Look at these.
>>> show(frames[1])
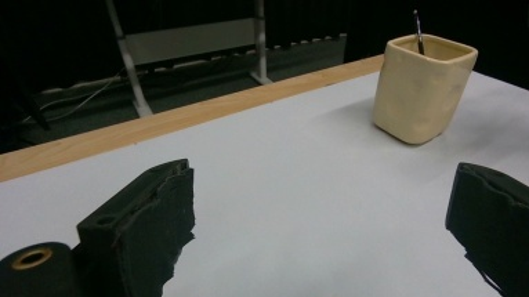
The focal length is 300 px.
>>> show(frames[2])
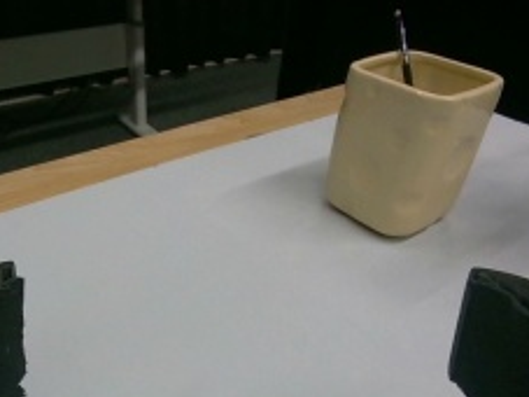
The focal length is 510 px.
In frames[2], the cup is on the right.
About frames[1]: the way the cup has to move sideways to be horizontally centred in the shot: left.
